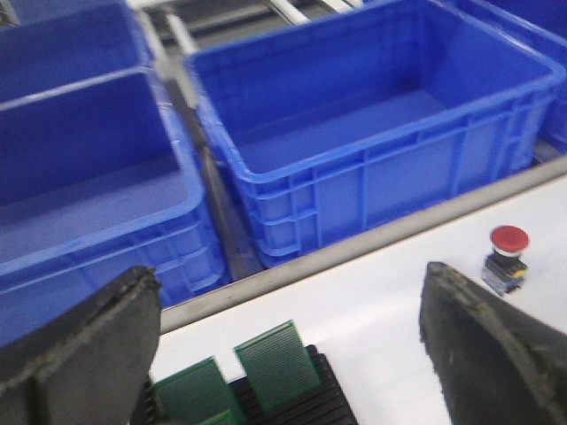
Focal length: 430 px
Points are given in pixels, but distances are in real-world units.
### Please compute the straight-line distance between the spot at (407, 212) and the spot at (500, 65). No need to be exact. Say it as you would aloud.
Ten inches

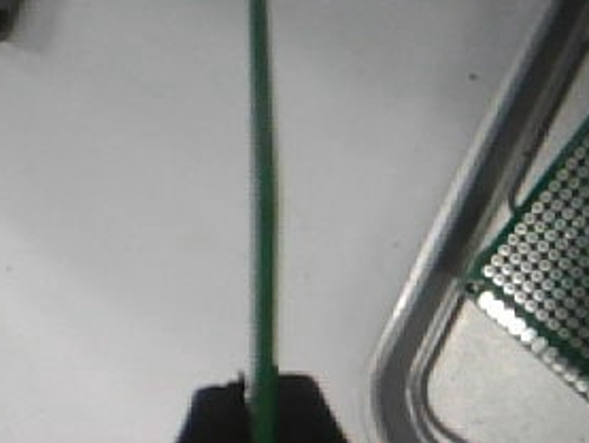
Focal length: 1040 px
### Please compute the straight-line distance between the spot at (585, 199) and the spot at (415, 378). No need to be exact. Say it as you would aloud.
Two inches

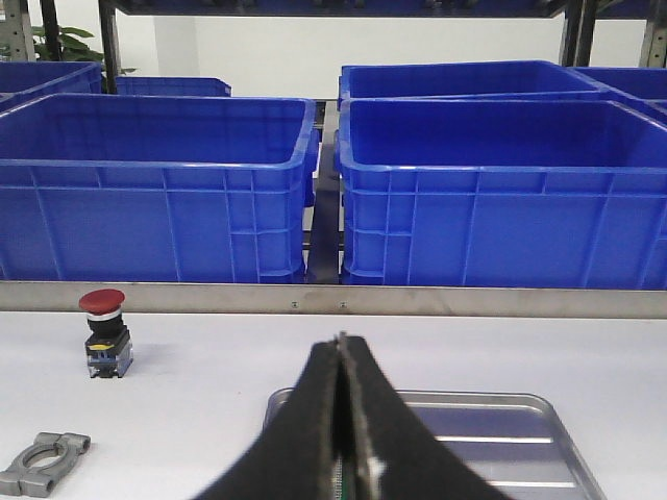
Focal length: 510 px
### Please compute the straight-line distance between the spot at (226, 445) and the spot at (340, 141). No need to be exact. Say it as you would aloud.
Fourteen inches

